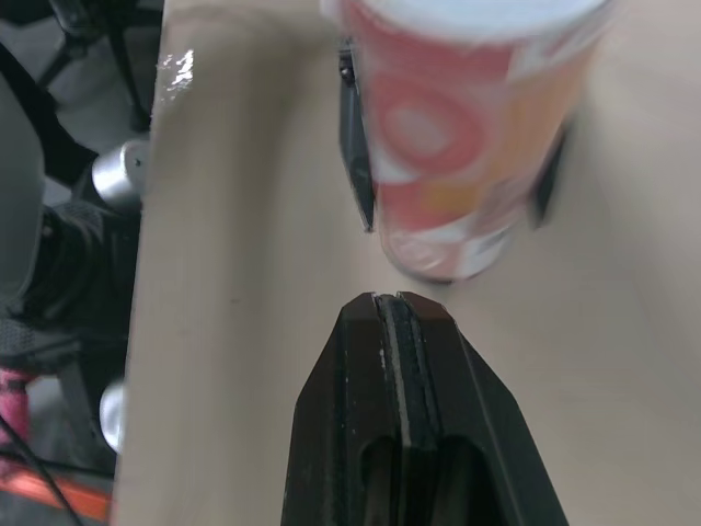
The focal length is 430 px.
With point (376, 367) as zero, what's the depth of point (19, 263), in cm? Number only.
24.0
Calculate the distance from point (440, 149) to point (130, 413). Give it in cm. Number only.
20.2
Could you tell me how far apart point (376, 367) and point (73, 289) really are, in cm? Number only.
36.4
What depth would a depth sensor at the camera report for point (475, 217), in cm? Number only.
15.5
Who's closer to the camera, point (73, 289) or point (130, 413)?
point (130, 413)
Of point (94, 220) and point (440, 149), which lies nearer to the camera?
point (440, 149)
